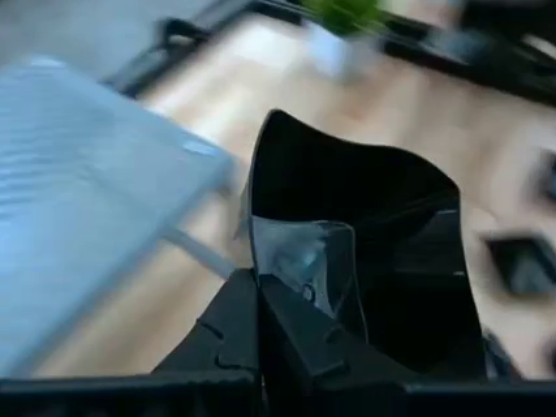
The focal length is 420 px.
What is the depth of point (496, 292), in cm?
37.7
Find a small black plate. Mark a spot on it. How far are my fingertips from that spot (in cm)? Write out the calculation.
Where the fingertips would meet: pixel (261, 291), depth ≈ 11.0 cm
Small black plate: pixel (535, 274), depth ≈ 37.3 cm
Forward = object depth - fingertip depth = 37.3 - 11.0 = 26.3 cm
Right of the fingertips ≈ 27.0 cm
Down from the fingertips ≈ 3.1 cm
Total distance = √(forward² + right² + down²) = √(26.3² + 27.0² + 3.1²) = 37.8 cm
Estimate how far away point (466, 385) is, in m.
0.037
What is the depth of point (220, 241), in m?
0.454
